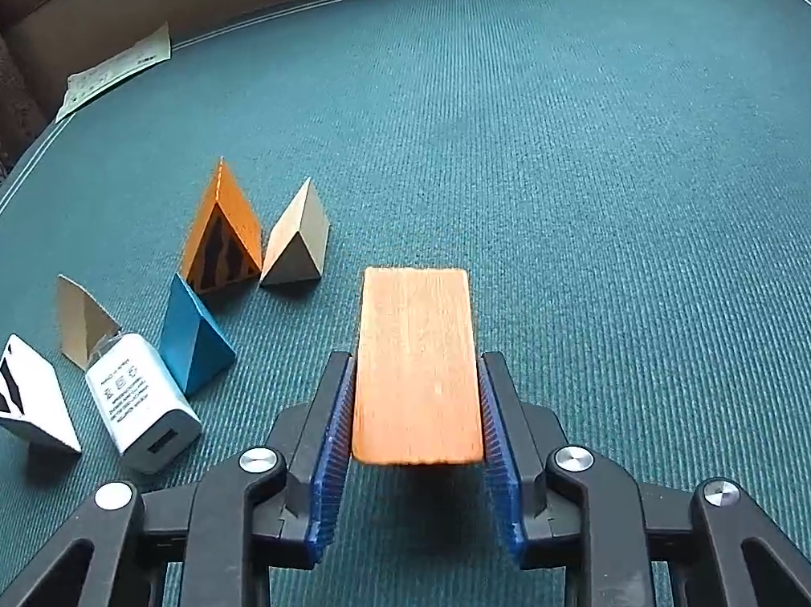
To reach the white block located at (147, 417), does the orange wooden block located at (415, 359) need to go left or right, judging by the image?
Left
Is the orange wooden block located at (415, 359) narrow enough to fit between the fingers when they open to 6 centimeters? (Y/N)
Y
